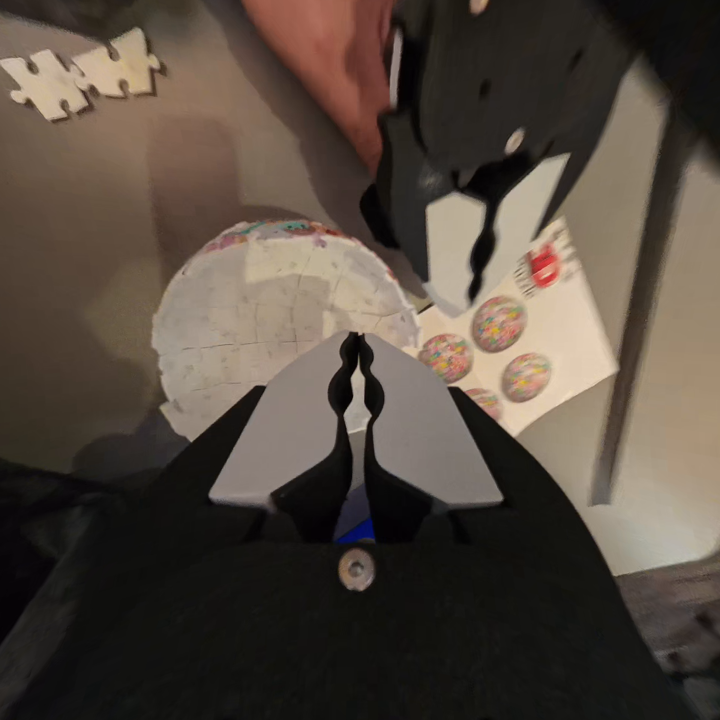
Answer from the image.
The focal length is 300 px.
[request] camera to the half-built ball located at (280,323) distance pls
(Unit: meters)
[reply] approximately 0.144 meters
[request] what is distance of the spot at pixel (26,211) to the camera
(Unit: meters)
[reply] approximately 0.187 meters
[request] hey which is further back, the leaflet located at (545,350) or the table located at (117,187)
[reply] the leaflet
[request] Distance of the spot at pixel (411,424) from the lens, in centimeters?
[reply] approximately 8.1 centimeters
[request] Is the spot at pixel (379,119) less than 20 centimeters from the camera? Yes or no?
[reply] yes
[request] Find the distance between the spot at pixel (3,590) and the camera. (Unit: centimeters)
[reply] approximately 21.4 centimeters
